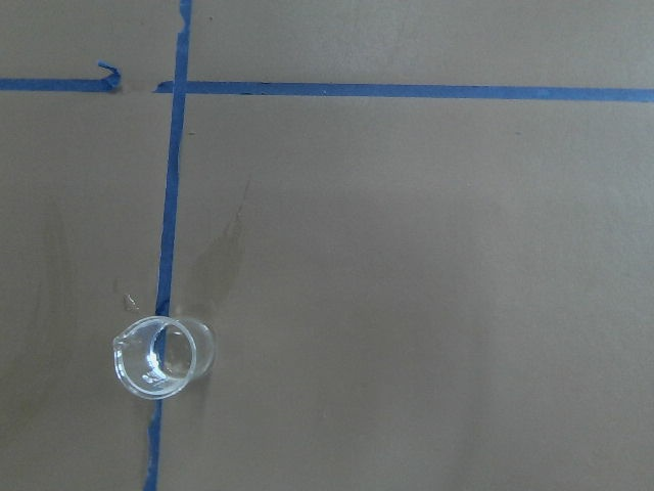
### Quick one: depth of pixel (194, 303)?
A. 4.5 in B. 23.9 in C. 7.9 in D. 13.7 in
D. 13.7 in

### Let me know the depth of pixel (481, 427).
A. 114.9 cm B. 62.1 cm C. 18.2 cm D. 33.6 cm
D. 33.6 cm

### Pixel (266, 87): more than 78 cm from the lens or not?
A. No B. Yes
A. No

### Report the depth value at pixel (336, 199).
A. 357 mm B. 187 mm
A. 357 mm

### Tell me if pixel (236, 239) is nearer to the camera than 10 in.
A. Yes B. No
B. No

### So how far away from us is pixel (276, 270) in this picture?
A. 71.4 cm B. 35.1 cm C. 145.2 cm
B. 35.1 cm

